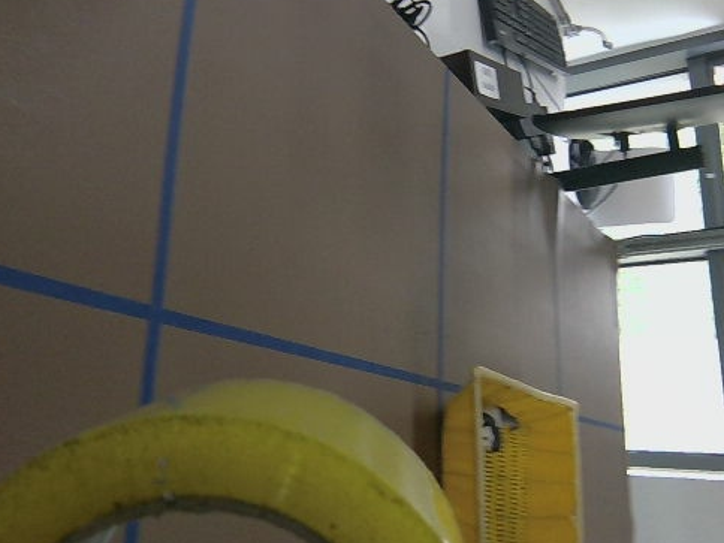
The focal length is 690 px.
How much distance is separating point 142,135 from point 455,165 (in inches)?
18.68

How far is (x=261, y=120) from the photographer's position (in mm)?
570

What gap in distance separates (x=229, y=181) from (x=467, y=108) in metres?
0.467

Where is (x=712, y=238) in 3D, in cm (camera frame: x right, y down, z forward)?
(69.8, -6.6, 135.5)

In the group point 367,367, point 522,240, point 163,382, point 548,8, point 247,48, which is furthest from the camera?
point 548,8

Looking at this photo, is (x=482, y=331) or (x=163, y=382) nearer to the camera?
(x=163, y=382)

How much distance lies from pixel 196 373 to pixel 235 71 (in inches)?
9.33

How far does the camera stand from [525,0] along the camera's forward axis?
1.404m

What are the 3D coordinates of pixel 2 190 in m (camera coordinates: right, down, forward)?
(-0.197, -0.044, 0.389)

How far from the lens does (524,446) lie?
92.6cm

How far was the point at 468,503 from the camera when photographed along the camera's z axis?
0.695 m

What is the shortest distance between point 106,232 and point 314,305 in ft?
0.691

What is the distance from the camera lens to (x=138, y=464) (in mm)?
121

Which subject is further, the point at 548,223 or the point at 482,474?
the point at 548,223

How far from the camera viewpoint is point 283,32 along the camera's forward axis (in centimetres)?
60.4

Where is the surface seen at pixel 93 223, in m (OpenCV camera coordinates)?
(-0.165, -0.029, 0.434)

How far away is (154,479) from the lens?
12.1cm

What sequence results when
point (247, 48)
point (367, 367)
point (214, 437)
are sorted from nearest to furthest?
point (214, 437) < point (247, 48) < point (367, 367)

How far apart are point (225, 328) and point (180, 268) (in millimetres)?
58

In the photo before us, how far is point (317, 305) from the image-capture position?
0.611 meters

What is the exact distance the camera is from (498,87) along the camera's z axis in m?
1.122

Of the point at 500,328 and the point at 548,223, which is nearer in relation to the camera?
the point at 500,328

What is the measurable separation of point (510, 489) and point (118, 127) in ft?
2.192
